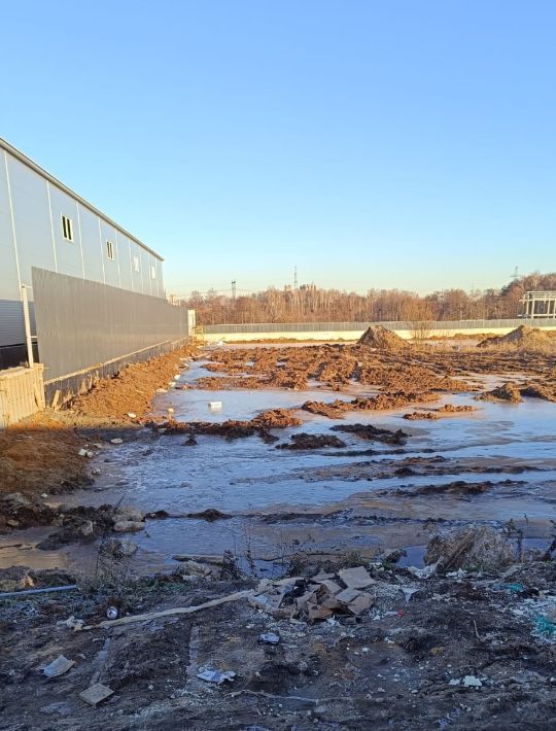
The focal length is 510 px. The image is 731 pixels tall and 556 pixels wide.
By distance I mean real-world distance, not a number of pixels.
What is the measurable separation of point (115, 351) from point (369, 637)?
17411 millimetres

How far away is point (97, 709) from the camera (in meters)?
2.95

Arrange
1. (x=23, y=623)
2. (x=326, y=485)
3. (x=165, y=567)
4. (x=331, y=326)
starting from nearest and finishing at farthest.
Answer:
(x=23, y=623) < (x=165, y=567) < (x=326, y=485) < (x=331, y=326)

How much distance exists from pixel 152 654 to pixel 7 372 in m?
8.34

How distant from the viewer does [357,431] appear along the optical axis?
12.5 m

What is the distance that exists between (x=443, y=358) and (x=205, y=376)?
16.5 m

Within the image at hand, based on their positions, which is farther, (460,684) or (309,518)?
(309,518)

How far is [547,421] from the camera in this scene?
13.8m

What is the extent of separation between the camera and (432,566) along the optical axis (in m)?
5.17

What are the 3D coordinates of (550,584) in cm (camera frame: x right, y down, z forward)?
(239, 192, 444)

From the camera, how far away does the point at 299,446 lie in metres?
11.1

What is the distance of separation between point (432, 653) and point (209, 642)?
5.15 ft

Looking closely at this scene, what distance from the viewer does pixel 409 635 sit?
3666 mm

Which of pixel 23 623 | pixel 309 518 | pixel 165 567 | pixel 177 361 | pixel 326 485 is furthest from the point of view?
pixel 177 361

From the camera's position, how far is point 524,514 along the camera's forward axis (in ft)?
24.0

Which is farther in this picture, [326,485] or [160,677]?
[326,485]

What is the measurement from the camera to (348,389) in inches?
797

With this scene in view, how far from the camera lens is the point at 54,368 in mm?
12406

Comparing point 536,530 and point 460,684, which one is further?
point 536,530

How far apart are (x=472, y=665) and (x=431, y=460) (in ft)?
23.2

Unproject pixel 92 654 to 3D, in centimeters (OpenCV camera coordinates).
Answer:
(-132, 205, 360)

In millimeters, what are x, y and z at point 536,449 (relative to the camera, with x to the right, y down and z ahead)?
(5607, 1817, 10977)

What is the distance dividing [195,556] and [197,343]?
45.4 meters
